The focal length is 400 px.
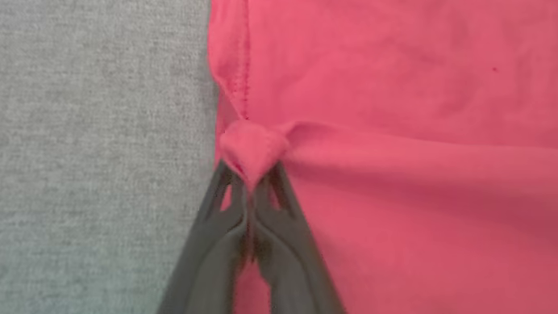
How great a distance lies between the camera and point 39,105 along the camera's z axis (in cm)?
12.0

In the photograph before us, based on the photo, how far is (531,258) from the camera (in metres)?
0.14

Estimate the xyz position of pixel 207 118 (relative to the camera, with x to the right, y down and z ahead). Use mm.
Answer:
(-25, -13, 134)

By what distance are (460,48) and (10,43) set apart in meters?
0.17

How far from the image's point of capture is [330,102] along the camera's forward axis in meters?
0.14

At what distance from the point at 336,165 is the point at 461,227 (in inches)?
1.96

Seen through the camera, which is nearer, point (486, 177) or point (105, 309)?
point (105, 309)

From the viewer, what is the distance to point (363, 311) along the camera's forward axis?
121 millimetres

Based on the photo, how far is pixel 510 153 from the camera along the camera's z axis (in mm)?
140

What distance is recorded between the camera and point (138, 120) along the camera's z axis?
127mm

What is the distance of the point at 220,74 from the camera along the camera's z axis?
0.427 feet

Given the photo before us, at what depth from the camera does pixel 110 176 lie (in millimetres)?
119

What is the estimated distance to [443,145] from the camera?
0.14 meters

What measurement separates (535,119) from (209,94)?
135mm

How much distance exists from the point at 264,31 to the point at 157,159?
0.06m

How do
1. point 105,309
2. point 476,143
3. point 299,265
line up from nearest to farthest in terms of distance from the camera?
point 299,265 → point 105,309 → point 476,143

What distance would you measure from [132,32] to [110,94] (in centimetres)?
2.7

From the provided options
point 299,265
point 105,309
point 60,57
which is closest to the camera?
point 299,265

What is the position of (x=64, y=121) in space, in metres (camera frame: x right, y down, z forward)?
(-0.069, -0.011, 0.121)

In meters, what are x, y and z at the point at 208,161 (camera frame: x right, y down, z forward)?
(-0.023, 0.001, 0.128)

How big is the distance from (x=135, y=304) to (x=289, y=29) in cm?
10.9

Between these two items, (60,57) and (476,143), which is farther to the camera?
(476,143)

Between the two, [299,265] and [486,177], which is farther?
[486,177]
